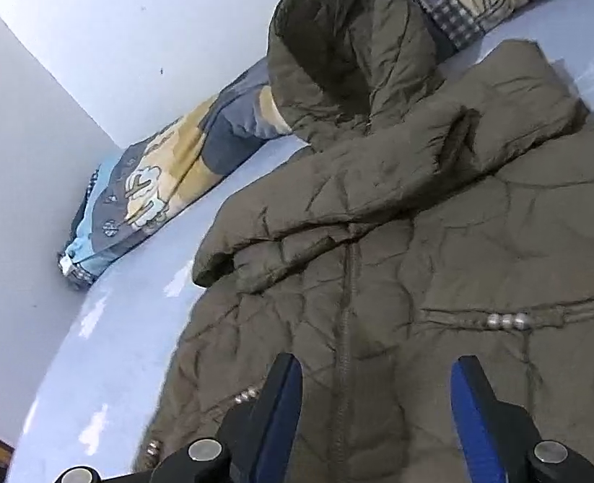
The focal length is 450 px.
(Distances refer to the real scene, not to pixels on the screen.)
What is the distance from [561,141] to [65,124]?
4.974 ft

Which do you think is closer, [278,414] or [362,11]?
[278,414]

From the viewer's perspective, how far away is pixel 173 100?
1396 millimetres

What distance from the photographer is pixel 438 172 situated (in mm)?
374

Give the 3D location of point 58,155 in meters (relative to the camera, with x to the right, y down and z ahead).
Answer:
(-0.807, -0.282, 1.314)

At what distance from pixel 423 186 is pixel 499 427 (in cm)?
32.4

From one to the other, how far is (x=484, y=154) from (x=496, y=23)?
0.415 meters

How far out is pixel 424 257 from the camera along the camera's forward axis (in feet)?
1.159

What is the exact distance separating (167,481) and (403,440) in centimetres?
21.7

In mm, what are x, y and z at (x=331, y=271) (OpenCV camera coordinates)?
(33, 29, 424)

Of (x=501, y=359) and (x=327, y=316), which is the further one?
(x=327, y=316)

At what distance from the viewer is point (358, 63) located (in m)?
0.694

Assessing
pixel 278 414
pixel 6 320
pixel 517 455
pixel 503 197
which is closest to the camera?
pixel 517 455

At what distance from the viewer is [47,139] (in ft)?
4.235

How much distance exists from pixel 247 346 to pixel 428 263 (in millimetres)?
202

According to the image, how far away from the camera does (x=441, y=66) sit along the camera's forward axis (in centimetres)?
65.6

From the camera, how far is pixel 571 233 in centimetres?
26.7

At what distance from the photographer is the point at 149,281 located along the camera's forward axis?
0.866 metres

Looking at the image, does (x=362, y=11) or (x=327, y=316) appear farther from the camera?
(x=362, y=11)

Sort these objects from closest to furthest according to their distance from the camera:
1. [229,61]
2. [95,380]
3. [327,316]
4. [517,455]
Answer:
[517,455] → [327,316] → [95,380] → [229,61]

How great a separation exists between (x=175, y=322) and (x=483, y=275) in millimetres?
495

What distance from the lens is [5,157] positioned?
44.58 inches

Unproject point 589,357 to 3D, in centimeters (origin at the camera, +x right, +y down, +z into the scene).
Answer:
(16.2, 6.6, 20.3)
